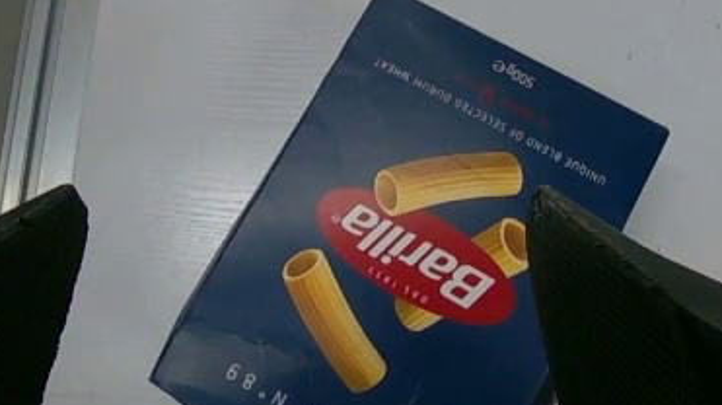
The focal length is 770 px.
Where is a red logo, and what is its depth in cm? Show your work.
Pixel: (415, 254)
Endpoints: (321, 199), (511, 313)
Size in pixels = √((511 - 321)² + (313 - 199)²) = 222 px
True size ≈ 8.8 cm
Depth = focal length · true size / size in pixels = 770 · 8.8 / 222 = 30.5 cm
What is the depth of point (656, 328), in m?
0.086
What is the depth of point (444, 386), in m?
0.300
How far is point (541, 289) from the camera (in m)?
0.133
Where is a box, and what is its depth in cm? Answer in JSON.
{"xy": [355, 341], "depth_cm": 30.3}
